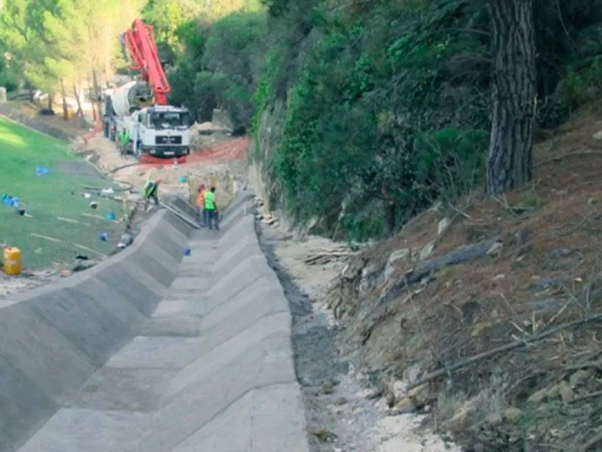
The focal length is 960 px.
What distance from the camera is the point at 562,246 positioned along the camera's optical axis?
9.91 m

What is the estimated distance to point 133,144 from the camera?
47774mm

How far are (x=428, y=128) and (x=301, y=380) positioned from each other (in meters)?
7.95

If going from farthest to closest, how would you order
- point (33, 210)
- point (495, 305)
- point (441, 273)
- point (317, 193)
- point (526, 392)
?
point (33, 210)
point (317, 193)
point (441, 273)
point (495, 305)
point (526, 392)

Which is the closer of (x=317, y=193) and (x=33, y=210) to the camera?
(x=317, y=193)

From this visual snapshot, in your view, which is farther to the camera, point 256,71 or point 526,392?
point 256,71

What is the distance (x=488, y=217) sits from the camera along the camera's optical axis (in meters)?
12.3

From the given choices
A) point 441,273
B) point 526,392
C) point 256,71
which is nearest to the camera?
point 526,392

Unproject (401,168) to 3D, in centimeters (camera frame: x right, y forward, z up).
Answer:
(183, 1780, 106)

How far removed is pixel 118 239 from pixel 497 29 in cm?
1434

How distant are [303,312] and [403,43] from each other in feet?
20.2

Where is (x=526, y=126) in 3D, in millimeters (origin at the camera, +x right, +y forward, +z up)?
(2975, 12968, 1314)

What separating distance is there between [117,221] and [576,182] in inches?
708

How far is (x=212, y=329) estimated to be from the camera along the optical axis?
16.4 m

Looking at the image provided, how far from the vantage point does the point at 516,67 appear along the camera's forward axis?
12.8 meters

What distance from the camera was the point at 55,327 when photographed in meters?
14.0

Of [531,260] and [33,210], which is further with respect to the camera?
[33,210]

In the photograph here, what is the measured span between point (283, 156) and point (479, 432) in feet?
64.6

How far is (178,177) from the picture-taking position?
1653 inches

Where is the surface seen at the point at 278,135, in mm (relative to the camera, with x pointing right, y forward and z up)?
(-738, 30739, 2911)

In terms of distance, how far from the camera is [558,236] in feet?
33.6

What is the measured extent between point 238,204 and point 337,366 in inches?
966

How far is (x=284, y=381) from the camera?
405 inches
